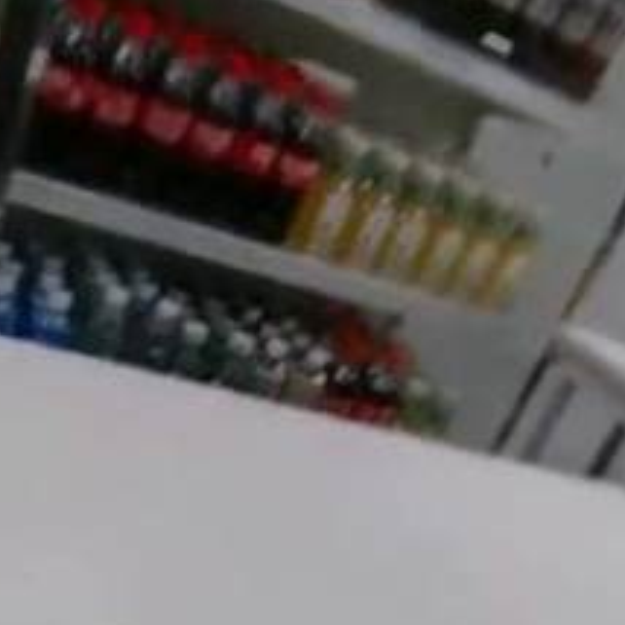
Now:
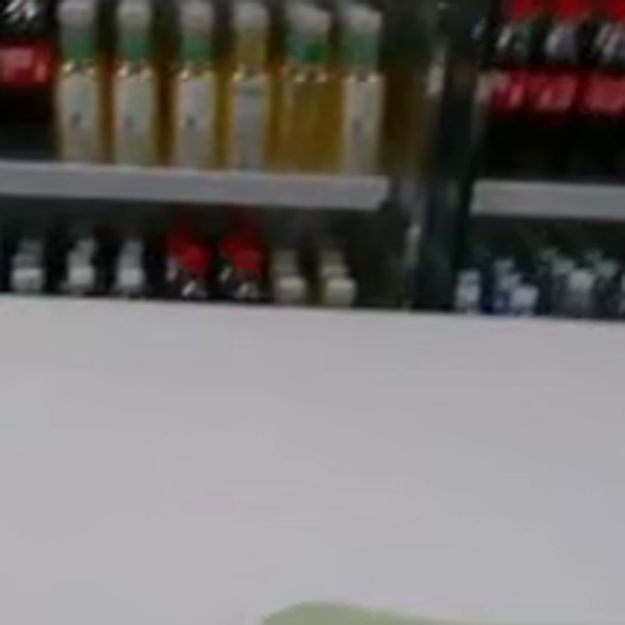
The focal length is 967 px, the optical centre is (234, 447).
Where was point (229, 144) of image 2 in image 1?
out of view
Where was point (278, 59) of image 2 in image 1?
out of view
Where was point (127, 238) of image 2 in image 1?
out of view
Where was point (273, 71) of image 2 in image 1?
out of view
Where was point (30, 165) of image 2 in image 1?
out of view
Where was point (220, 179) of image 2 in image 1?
out of view
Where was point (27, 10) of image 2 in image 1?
out of view
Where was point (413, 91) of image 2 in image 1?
out of view
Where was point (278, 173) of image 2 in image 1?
out of view
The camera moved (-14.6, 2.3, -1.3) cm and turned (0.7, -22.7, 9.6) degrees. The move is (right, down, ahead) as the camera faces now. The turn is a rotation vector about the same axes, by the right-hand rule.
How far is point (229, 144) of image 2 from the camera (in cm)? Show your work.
Match in image 1: out of view, so can't triangulate
Depth ≈ 124.9 cm
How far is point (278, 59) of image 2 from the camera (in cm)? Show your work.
Match in image 1: out of view, so can't triangulate
Depth ≈ 124.3 cm
